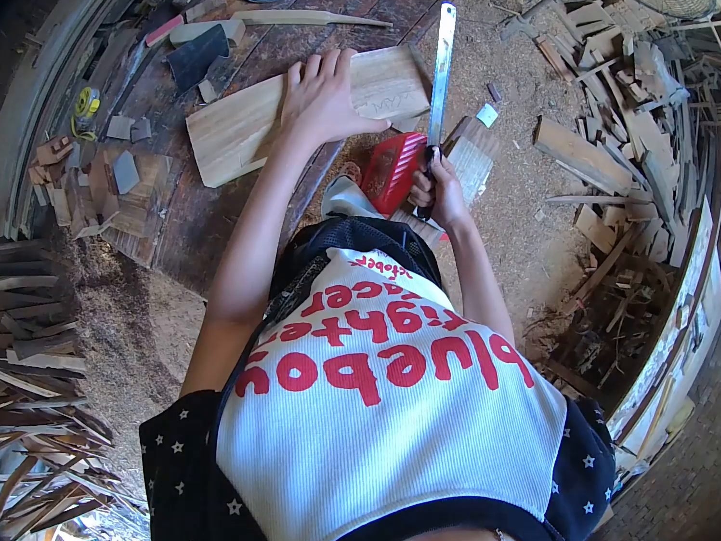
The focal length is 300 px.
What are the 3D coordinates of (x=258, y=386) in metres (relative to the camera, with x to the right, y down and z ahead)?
(-0.062, 0.069, 0.161)

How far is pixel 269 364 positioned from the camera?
0.172 m

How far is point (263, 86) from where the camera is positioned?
11.56 inches

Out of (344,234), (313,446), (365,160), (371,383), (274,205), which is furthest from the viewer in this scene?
(365,160)

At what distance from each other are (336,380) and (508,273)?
1.426 m

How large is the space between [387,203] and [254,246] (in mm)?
585

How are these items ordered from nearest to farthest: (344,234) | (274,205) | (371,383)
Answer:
(371,383) < (274,205) < (344,234)

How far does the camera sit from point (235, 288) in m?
0.273

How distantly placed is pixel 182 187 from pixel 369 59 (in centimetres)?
29.8

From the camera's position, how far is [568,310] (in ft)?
4.719

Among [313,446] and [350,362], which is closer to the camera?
[313,446]

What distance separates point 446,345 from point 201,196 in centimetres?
34.9

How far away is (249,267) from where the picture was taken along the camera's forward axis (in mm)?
282

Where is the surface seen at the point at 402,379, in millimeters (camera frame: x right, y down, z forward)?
(25, 67, 173)

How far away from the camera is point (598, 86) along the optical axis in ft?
3.694

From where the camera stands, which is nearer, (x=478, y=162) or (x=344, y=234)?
(x=344, y=234)

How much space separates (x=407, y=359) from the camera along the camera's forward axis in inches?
7.21

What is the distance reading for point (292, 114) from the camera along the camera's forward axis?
0.282 meters

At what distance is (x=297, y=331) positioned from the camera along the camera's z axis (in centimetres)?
20.2

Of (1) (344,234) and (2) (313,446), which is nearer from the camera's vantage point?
(2) (313,446)

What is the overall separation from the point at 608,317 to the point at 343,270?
6.496 ft

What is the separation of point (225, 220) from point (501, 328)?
39.9cm

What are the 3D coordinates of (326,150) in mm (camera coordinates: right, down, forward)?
(-45, -155, 358)
